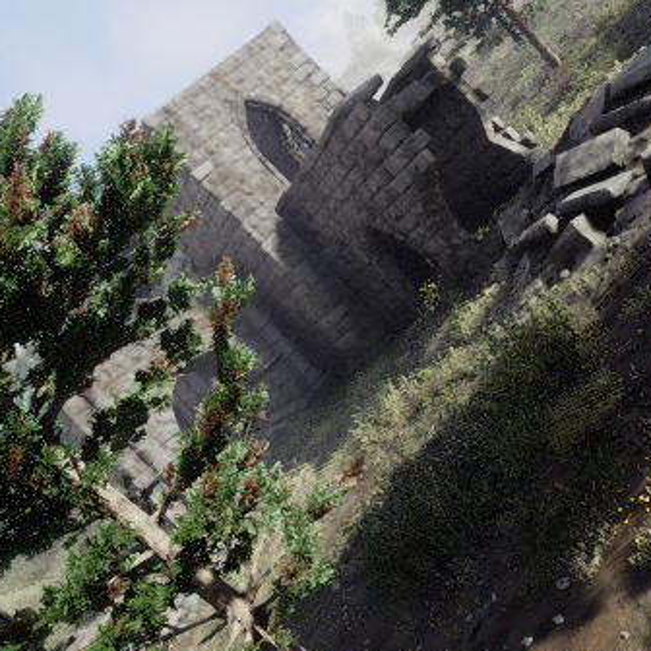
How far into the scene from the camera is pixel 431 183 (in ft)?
47.0

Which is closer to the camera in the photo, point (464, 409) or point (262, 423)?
point (464, 409)

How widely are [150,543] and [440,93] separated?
46.1 feet

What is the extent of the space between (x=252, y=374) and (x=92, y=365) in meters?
14.4

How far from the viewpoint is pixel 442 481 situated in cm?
942

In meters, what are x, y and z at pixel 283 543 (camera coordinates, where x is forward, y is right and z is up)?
(6.45, -0.47, -2.33)

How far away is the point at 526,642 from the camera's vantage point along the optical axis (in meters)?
5.61

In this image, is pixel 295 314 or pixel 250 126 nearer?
pixel 295 314

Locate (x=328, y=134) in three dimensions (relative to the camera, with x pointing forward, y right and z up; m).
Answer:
(15.16, -0.05, 4.46)

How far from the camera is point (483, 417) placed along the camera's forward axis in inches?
393

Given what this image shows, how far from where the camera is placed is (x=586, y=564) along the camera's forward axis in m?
5.71

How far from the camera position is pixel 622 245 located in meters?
9.84

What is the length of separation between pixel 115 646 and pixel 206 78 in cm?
1792

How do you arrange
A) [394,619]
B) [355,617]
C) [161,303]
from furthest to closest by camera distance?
[355,617] → [394,619] → [161,303]

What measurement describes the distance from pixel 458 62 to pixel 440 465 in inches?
420

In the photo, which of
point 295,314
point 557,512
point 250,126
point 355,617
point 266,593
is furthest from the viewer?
point 250,126

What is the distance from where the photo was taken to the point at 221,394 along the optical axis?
5831 mm

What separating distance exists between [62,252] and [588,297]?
25.4ft

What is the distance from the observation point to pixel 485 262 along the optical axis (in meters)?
14.9

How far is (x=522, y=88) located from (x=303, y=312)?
40.7 feet

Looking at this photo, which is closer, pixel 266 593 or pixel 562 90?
pixel 266 593

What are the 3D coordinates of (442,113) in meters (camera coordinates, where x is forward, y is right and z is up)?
(17.01, 2.87, 5.40)

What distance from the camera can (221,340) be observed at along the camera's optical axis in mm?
6074
